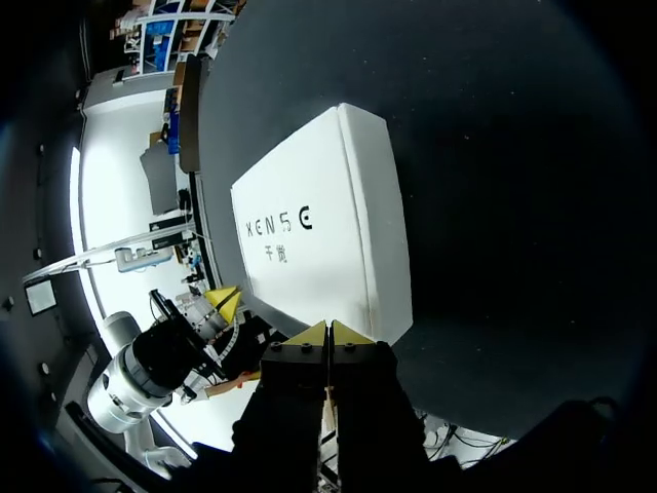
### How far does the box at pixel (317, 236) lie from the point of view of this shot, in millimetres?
Looks like 125 mm.

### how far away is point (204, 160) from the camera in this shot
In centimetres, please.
The camera is 53.4 cm from point (204, 160).

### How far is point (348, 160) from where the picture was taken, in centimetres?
9.3 cm.

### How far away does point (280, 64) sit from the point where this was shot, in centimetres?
17.4 cm from the camera.

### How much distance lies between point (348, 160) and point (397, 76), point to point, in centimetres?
About 7.3 cm.

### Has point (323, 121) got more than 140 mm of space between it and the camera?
No

